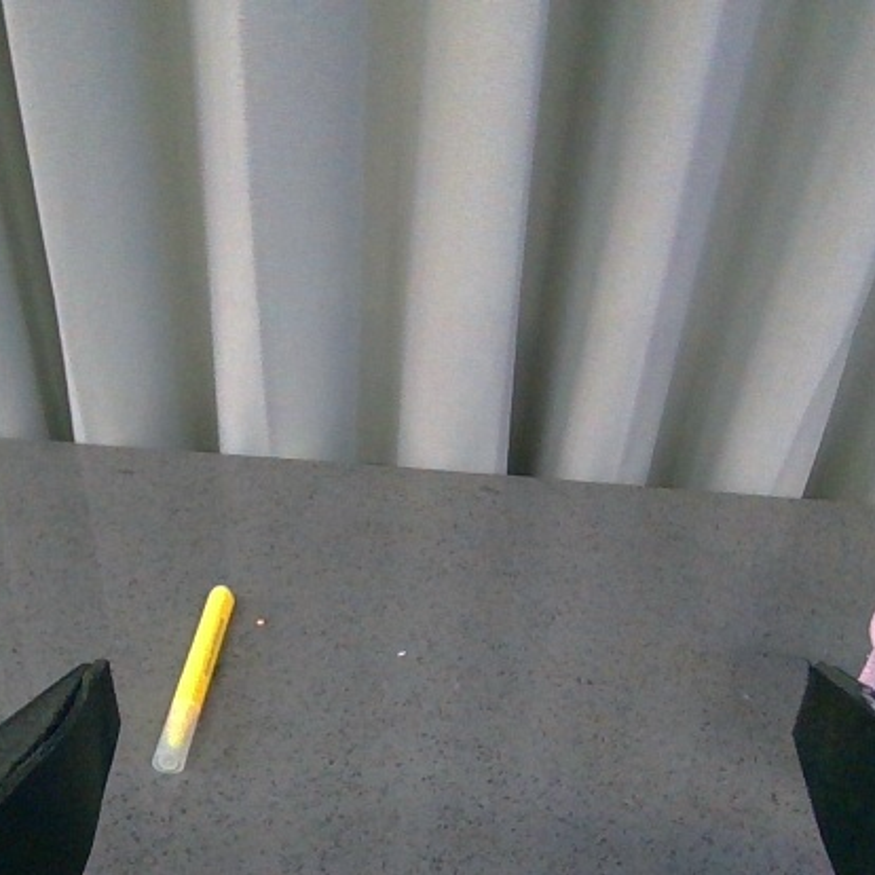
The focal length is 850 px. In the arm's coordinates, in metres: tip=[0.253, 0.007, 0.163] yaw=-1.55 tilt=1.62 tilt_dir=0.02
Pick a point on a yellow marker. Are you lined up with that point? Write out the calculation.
Yellow marker: at (195, 679)
Spot straight below the gripper: below the picture
Offset right in the picture ≈ -0.093 m
Offset up in the picture ≈ 0.274 m
Picture right, in the arm's axes = (cos(yaw), sin(yaw)) = (cos(-1.55), sin(-1.55)) = (0.021, -1.000)
Picture up, in the arm's axes = (-sin(yaw), cos(yaw)) = (1.000, 0.021)
Move = offset right × picture right + offset up × picture up = -0.093 × (0.021, -1.000) + 0.274 × (1.000, 0.021) = (0.272, 0.099) m
Goal = tip + move = (0.253, 0.007) + (0.272, 0.099) = (0.525, 0.106) m
Length of the move = √(0.272² + 0.099²) = 0.289 m
Lined up (within 0.02 m)? 0.289 ≥ 0.02, so no
